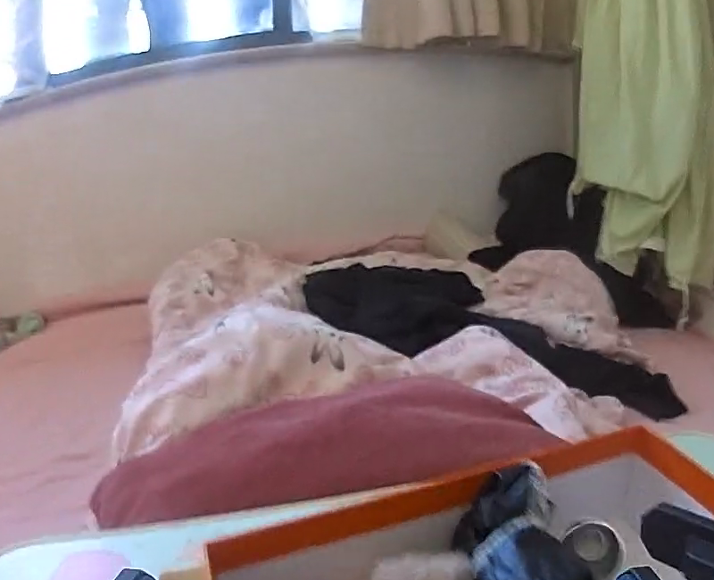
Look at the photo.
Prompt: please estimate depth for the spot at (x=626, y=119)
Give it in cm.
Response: 97.9

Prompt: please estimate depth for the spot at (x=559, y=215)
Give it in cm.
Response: 125.6

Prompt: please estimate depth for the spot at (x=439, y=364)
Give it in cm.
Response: 71.6

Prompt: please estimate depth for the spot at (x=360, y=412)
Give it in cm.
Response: 41.1

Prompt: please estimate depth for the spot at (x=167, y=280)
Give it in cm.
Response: 117.6

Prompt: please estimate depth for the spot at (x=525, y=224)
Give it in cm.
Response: 133.8

